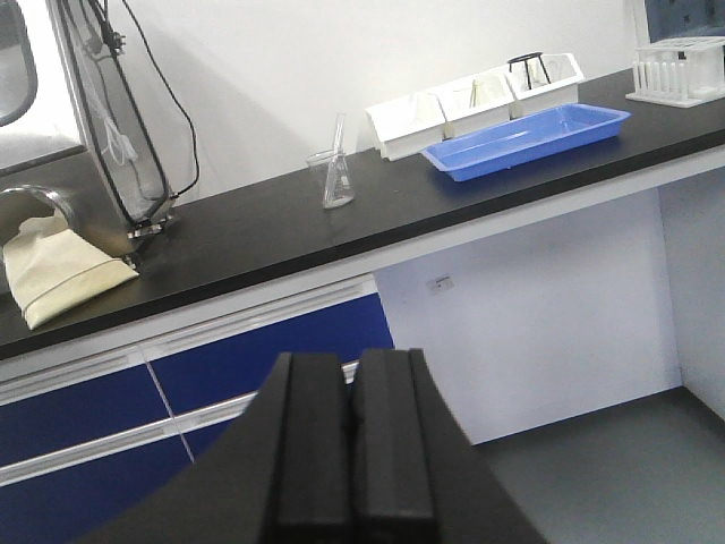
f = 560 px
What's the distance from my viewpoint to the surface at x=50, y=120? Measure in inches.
38.7
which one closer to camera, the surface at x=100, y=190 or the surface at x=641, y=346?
surface at x=100, y=190
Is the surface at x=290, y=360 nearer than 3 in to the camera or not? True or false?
false
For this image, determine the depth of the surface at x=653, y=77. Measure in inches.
42.9
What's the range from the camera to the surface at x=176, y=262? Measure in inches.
40.2
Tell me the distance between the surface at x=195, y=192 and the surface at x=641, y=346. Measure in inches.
47.9
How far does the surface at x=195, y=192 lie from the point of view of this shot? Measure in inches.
61.0
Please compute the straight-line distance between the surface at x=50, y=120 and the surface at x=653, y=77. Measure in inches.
44.1
